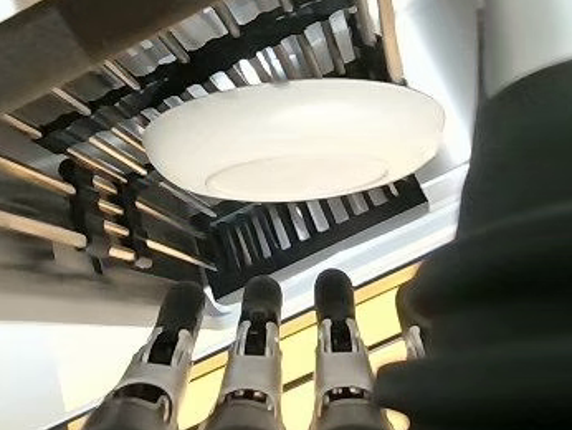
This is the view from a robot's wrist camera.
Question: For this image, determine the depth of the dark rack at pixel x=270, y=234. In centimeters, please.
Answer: Depth: 44.4 centimeters.

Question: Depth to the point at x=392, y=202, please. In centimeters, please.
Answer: I'd estimate 42.5 centimeters.

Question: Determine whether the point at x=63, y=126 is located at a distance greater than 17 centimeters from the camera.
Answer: yes

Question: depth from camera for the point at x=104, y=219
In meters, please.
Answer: I'd estimate 0.319 meters.

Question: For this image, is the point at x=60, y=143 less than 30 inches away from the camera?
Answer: yes

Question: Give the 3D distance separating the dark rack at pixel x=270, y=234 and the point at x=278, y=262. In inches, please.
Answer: About 1.0 inches apart.

